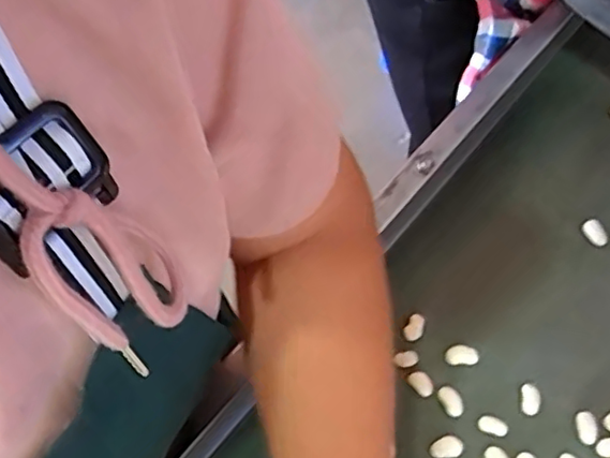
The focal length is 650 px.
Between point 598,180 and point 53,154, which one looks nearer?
point 53,154

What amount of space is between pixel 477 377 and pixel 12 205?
36.5 cm

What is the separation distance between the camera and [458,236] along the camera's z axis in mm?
527

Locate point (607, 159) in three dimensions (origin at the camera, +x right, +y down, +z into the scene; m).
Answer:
(0.262, -0.060, 0.560)

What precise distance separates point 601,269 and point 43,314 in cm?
44.1

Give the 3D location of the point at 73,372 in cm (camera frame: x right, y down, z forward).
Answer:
(-7.7, 4.8, 21.5)

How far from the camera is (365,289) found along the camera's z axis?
32.4 centimetres

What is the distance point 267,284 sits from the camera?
33.7cm

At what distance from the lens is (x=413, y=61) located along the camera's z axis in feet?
2.253

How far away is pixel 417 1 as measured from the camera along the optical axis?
2.123 feet

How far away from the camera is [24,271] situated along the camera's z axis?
19.3 cm

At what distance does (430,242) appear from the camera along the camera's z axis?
526 mm

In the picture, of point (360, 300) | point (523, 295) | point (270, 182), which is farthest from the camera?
point (523, 295)

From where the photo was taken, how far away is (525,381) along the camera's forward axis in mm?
458

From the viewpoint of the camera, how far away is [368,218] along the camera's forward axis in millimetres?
334

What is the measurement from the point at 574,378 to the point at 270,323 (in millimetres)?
253

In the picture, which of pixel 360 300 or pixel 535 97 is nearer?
pixel 360 300

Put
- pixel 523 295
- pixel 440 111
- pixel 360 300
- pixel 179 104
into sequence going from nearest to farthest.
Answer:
pixel 179 104
pixel 360 300
pixel 523 295
pixel 440 111

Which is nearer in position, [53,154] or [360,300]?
[53,154]

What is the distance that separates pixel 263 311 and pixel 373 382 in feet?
0.220

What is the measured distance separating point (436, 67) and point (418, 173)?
173mm

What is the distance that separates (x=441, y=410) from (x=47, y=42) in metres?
0.364

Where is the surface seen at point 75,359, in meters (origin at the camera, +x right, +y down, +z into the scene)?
(-0.076, 0.044, 0.215)
